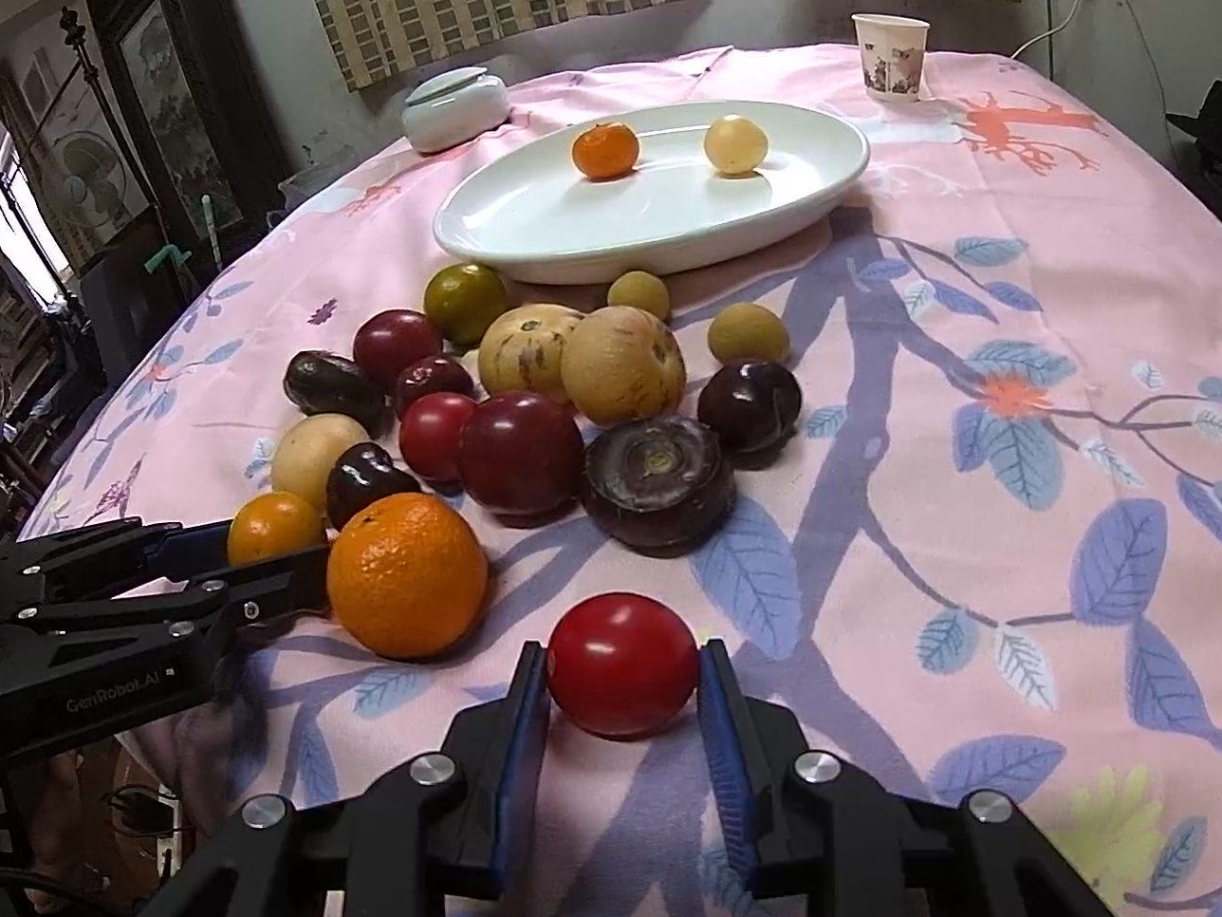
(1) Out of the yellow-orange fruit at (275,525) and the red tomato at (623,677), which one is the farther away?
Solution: The yellow-orange fruit, by depth.
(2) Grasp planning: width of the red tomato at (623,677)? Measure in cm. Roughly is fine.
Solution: It's about 3 cm across.
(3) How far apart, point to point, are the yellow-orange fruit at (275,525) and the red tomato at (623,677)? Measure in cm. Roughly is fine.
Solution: roughly 14 cm
